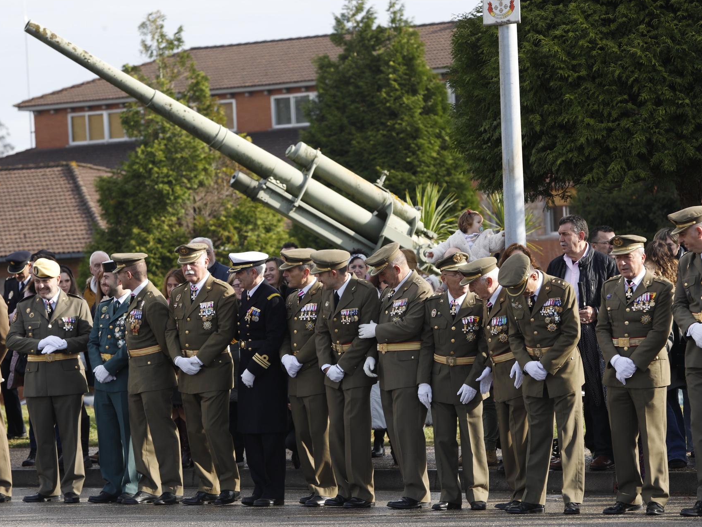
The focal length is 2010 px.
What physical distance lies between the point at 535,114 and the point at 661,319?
22.2 ft

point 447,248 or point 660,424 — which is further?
point 447,248

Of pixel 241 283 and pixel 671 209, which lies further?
pixel 671 209

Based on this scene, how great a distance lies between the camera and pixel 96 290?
20.1m

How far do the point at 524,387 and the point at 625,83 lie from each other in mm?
6319

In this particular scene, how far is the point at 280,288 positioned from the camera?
20.0 meters

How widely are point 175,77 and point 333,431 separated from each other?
31.6 meters

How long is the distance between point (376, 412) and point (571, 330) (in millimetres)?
5159

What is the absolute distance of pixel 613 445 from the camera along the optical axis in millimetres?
14037

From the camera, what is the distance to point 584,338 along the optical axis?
1611 cm

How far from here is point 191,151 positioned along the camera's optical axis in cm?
4388

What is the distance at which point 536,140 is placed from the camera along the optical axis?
67.4ft

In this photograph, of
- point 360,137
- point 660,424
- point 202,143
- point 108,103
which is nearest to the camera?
point 660,424

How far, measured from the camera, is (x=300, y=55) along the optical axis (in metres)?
73.0

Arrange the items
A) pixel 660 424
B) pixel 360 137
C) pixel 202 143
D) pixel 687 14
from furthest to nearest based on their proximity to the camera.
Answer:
pixel 360 137, pixel 202 143, pixel 687 14, pixel 660 424

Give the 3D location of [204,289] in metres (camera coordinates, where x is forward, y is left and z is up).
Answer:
(16.31, 1.19, -0.21)

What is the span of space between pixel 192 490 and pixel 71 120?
5849 cm

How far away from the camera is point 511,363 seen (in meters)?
14.4

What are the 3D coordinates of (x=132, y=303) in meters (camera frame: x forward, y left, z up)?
(16.59, 1.81, -0.33)

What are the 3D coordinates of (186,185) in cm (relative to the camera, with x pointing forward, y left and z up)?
(4373, 359, 170)

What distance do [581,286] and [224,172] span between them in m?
30.0

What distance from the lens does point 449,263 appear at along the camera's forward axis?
590 inches

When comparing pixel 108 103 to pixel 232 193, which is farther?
pixel 108 103
